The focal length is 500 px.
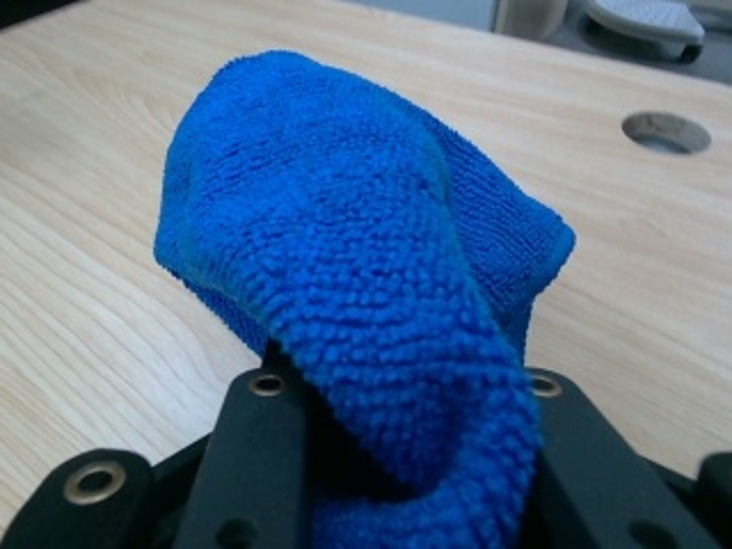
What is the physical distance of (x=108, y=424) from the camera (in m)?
0.185

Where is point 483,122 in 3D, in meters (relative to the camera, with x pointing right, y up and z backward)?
(0.077, 0.100, -0.332)

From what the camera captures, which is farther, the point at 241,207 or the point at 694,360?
the point at 694,360

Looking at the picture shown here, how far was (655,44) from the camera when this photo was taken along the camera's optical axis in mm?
1703

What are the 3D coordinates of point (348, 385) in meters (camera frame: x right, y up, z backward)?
(-0.002, -0.015, -0.066)

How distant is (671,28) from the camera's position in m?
1.582

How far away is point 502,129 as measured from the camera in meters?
0.326

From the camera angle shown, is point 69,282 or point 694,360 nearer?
point 694,360

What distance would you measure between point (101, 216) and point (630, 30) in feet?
6.081

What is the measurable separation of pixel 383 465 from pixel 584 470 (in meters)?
0.025

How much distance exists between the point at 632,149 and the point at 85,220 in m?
0.322

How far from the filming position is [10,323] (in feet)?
0.713

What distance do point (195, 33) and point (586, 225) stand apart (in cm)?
37.5

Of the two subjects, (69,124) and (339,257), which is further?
(69,124)

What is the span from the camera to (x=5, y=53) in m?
0.417

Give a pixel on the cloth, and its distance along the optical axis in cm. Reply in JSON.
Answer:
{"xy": [362, 250], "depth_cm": 7.3}

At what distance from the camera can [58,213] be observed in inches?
10.60

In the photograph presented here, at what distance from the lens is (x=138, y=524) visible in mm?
56
